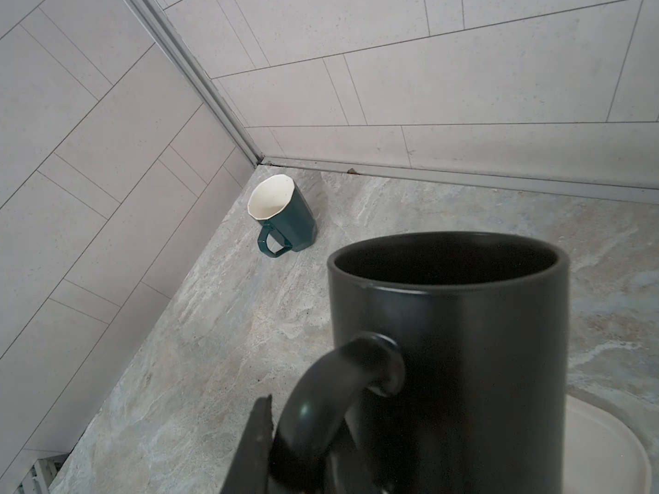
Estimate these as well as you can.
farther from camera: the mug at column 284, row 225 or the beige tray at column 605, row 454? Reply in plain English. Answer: Comparing the mug at column 284, row 225 with the beige tray at column 605, row 454, the object at greater depth is the mug.
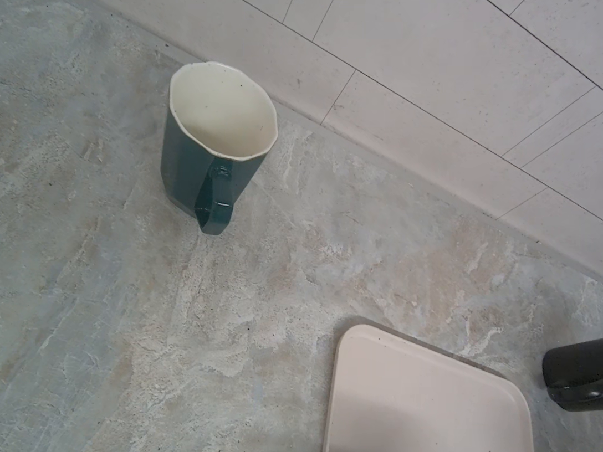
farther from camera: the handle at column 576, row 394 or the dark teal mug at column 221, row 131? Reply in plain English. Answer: Comparing the handle at column 576, row 394 with the dark teal mug at column 221, row 131, the object at greater depth is the handle.
